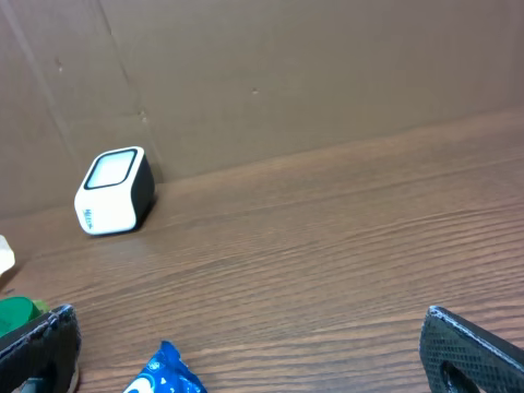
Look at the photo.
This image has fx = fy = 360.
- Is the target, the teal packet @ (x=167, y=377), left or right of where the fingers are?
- left
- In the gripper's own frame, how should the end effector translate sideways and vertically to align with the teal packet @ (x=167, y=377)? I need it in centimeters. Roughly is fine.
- left: 6 centimeters; down: 15 centimeters
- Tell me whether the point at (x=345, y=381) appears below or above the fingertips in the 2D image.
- below
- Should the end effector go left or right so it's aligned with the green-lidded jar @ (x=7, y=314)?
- left
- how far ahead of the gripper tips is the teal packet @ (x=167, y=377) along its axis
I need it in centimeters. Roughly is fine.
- 10 centimeters
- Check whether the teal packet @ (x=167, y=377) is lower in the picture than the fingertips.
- yes
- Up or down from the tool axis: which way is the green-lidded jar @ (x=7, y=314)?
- down
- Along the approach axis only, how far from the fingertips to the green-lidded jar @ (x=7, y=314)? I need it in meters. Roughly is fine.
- 0.13 meters
